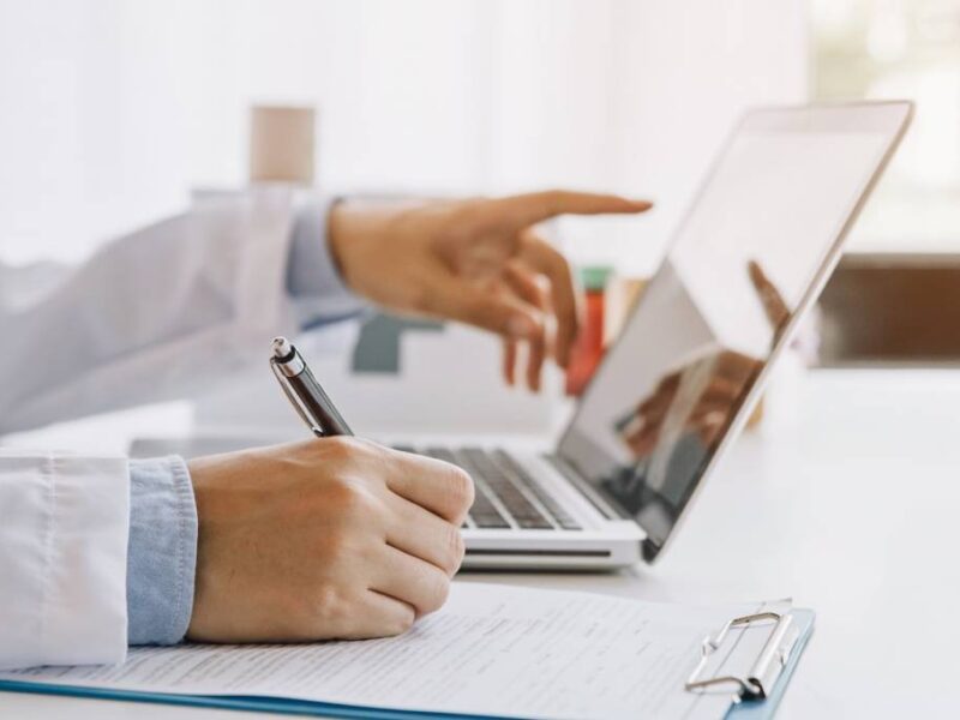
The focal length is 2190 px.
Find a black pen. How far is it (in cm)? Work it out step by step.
Location: (305, 391)
Endpoints: (273, 342), (335, 435)
Span in pixels = sqrt((335 - 273)^2 + (435 - 342)^2) = 112 px
Actual span: about 5.6 cm
Depth = focal length * actual span / span in pixels = 2190 * 5.6 / 112 = 109.5 cm
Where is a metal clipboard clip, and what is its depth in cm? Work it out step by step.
Location: (761, 664)
Endpoints: (685, 689), (798, 629)
Span in pixels = sqrt((798 - 685)^2 + (689 - 629)^2) = 128 px
Actual span: about 5.9 cm
Depth = focal length * actual span / span in pixels = 2190 * 5.9 / 128 = 100.9 cm
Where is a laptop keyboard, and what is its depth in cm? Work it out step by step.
Location: (505, 491)
Endpoints: (397, 448), (577, 529)
Span in pixels = sqrt((577 - 397)^2 + (529 - 448)^2) = 197 px
Actual span: about 12.3 cm
Depth = focal length * actual span / span in pixels = 2190 * 12.3 / 197 = 136.7 cm
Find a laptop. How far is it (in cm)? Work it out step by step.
Location: (683, 348)
Endpoints: (503, 564), (887, 102)
Span in pixels = sqrt((887 - 503)^2 + (564 - 102)^2) = 601 px
Actual span: about 37.8 cm
Depth = focal length * actual span / span in pixels = 2190 * 37.8 / 601 = 137.7 cm
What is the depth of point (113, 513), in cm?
103.7
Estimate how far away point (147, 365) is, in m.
1.773
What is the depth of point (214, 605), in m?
1.047
